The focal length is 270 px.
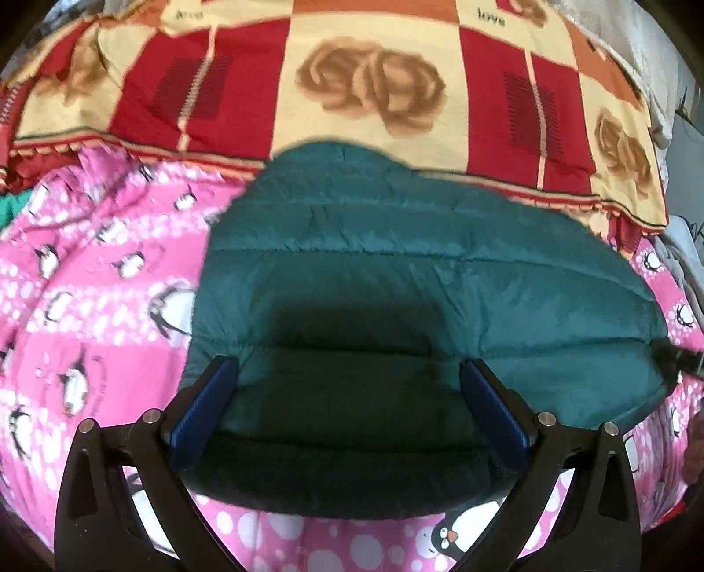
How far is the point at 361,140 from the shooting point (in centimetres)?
31.7

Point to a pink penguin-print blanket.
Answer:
(88, 308)

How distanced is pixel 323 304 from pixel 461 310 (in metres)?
0.066

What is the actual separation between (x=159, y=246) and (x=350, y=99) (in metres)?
0.296

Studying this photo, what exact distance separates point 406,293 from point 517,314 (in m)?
0.063

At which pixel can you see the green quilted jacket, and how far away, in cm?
[396, 282], 12.8 cm

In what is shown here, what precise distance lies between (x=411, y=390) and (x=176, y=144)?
409 millimetres

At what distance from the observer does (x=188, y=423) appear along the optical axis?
6.4 cm

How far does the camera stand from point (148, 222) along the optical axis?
26.8 centimetres

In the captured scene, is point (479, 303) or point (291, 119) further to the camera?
point (291, 119)

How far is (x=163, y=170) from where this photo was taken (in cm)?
31.0

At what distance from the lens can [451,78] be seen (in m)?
0.281

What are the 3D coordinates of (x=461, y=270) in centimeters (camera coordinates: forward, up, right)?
(13.0, 0.9, 5.7)

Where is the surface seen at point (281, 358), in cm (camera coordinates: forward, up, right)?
(11.4, -3.1, -3.0)

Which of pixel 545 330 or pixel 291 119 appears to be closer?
pixel 545 330

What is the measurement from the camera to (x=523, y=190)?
335mm

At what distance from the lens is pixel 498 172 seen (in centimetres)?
32.7

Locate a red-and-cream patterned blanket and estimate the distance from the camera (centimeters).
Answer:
(374, 66), 28.3 centimeters

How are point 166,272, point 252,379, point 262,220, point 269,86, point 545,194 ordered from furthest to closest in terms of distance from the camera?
point 545,194, point 269,86, point 166,272, point 262,220, point 252,379

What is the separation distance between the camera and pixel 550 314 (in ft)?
0.399
